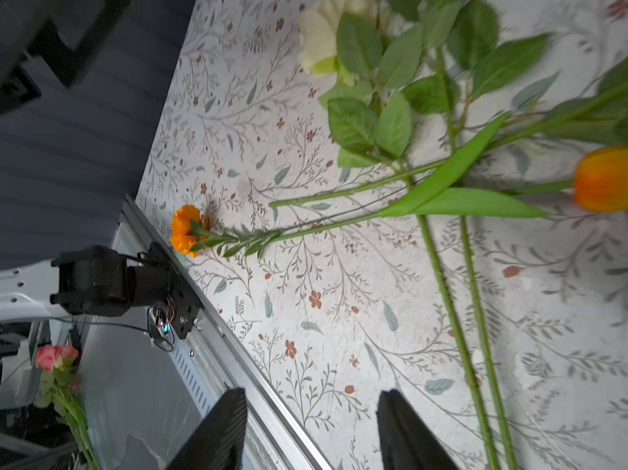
> Under the rule 'ignore the orange marigold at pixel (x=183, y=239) unless it is the farther of it and the orange bud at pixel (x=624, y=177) from the lens', is the orange marigold ignored?
no
> If a scanner bar swept this photo starting at its right side, which would it pass over sooner, the orange bud or the orange marigold?
the orange bud
> Sweeping the orange bud farther from the orange marigold: fingers go on which side of the orange bud, left or right, in the camera view?
left
> Using a heat-style depth colormap where near is light and far is dark, would the orange marigold or the orange bud be the lighter patch? Answer the orange marigold or the orange bud.
the orange bud
